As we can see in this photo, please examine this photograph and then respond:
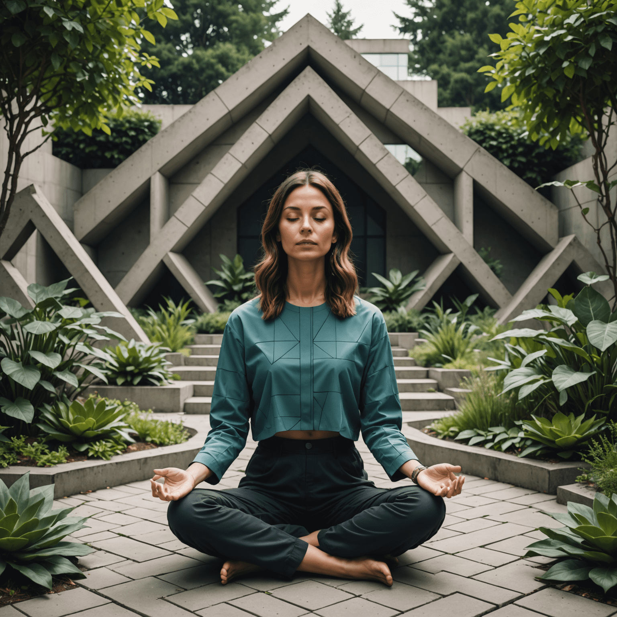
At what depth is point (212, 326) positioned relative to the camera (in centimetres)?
958

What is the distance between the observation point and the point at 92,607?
2193mm

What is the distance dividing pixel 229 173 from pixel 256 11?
858 inches

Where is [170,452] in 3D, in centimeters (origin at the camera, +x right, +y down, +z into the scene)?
(-106, 111, 440)

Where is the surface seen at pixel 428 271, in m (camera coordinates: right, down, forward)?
(2.31, -0.72, 11.07)

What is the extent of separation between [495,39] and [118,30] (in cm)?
313

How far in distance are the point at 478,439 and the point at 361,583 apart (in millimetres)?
2461

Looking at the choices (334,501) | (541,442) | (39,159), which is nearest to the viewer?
(334,501)

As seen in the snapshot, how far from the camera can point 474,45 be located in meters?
27.1

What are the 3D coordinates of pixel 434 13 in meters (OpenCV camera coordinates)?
(6.51, -15.23, 29.66)

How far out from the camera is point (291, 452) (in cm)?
260

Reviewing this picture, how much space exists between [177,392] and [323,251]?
4.28 meters

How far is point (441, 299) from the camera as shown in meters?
9.82

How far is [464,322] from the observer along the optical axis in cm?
990

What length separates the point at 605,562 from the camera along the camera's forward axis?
7.72ft

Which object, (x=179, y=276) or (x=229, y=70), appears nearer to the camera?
(x=179, y=276)

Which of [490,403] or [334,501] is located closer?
[334,501]

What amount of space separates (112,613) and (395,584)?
1131 mm

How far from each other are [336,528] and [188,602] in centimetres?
65

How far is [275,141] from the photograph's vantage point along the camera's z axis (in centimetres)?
1110

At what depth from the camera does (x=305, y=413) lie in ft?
8.45

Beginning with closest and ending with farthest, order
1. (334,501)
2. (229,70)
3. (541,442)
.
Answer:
1. (334,501)
2. (541,442)
3. (229,70)

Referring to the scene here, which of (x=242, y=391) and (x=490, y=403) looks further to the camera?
(x=490, y=403)
